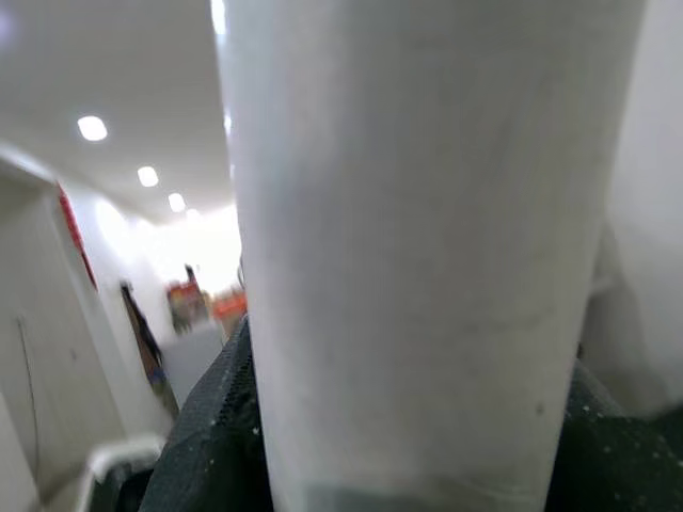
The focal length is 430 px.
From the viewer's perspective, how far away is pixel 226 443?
59 mm

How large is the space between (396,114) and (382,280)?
0.75 inches

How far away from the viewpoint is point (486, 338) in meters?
0.055

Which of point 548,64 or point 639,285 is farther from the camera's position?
point 639,285

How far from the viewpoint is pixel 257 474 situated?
0.202ft

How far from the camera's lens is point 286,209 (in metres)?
0.054

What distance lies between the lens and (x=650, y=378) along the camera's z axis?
83.0cm

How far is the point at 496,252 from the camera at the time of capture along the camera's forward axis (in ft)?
0.167

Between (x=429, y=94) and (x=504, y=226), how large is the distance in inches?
0.67

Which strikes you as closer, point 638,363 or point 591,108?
point 591,108

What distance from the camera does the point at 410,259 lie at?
5.1 centimetres

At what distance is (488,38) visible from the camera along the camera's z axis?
0.044 m

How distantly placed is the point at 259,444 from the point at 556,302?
0.045 m

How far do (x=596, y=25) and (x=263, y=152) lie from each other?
3.9 centimetres

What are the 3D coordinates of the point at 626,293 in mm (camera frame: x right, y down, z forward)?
(546, 77, 825)

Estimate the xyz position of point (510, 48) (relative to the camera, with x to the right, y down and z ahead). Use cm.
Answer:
(1.7, -2.1, 4.4)

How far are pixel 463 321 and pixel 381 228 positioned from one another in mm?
16

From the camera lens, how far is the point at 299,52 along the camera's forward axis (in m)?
0.048

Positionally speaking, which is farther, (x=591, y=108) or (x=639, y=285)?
(x=639, y=285)

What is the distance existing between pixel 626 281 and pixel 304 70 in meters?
0.947

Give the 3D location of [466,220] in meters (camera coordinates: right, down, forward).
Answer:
(0.014, -0.004, 0.049)
